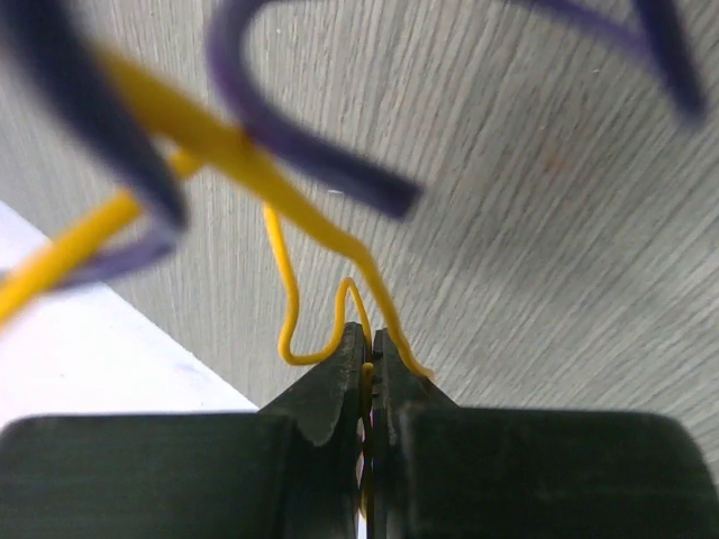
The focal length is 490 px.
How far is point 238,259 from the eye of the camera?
0.784 feet

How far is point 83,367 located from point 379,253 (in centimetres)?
37.7

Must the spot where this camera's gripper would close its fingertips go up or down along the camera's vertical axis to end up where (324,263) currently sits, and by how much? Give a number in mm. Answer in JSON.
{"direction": "up", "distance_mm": 21}

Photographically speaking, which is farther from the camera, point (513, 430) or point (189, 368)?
point (189, 368)

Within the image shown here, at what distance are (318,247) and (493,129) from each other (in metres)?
0.092

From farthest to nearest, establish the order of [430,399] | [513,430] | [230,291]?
[230,291] → [430,399] → [513,430]

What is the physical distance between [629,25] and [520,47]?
2.2 centimetres

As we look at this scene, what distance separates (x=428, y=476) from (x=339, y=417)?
0.147 feet

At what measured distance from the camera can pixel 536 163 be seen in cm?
12.2

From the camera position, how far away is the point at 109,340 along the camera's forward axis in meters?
0.459

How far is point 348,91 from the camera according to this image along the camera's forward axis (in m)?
0.142

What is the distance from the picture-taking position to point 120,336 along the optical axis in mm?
463

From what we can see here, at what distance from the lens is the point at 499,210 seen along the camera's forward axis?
13.6cm

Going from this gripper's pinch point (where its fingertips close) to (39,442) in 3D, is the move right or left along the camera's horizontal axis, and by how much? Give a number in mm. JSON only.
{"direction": "left", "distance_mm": 24}

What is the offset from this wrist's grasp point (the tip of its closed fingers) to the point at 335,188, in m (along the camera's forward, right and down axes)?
(0.010, -0.010, -0.045)

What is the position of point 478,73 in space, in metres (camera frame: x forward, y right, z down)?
(0.117, 0.029, -0.048)

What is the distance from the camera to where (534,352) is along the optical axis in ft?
0.527

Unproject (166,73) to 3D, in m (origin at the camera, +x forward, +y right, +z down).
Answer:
(0.186, -0.073, -0.075)

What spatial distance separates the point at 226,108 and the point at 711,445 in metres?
0.194

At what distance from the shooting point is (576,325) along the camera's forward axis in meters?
0.144

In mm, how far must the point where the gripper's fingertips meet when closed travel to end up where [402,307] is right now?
40

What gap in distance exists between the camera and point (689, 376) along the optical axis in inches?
5.19

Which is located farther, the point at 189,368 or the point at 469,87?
the point at 189,368

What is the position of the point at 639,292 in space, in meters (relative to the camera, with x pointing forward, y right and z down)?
(0.126, 0.074, 0.006)

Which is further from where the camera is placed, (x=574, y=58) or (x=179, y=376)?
(x=179, y=376)

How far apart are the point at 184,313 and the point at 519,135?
0.866 ft

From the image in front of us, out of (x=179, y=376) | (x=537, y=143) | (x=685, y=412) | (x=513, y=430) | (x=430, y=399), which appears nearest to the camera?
(x=513, y=430)
